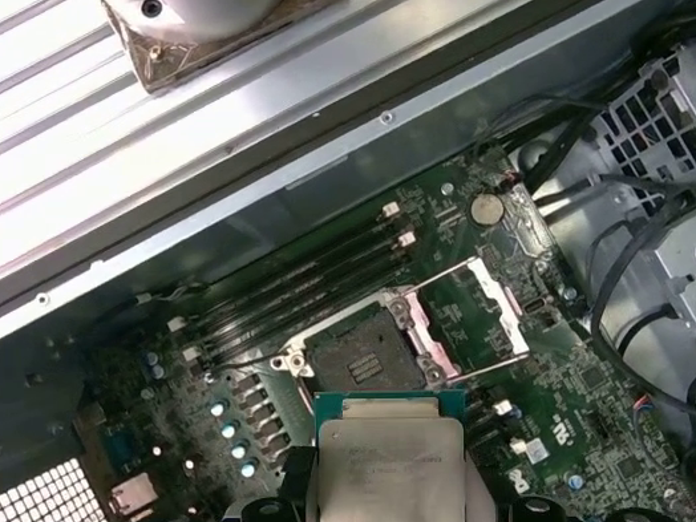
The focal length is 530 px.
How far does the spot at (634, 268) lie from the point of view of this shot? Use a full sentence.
In this image, the depth of the spot at (634, 268) is roughly 33.8 cm.
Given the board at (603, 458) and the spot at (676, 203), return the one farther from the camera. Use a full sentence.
Checking the board at (603, 458) against the spot at (676, 203), the farther from the camera turns out to be the board at (603, 458).
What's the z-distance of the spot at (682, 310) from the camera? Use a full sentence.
The depth of the spot at (682, 310) is 24.9 cm.
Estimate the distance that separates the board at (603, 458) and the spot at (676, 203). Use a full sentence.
Between the board at (603, 458) and the spot at (676, 203), the distance is 16.0 cm.
